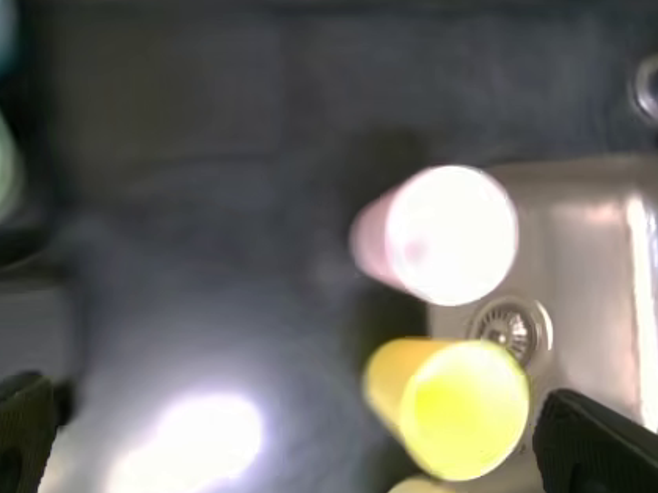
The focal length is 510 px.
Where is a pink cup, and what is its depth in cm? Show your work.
Position in the image: (437, 236)
Opposite edges: (403, 184), (478, 297)
Span in the image = sqrt((478 - 403)^2 + (297 - 184)^2) = 136 px
Real span: about 7.7 cm
Distance from the camera = focal length * real span / span in the image = 510 * 7.7 / 136 = 28.9 cm
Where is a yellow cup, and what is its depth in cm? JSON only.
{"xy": [451, 405], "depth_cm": 32.1}
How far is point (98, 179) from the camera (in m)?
0.320
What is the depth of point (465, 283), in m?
0.290
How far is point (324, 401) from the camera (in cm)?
35.7
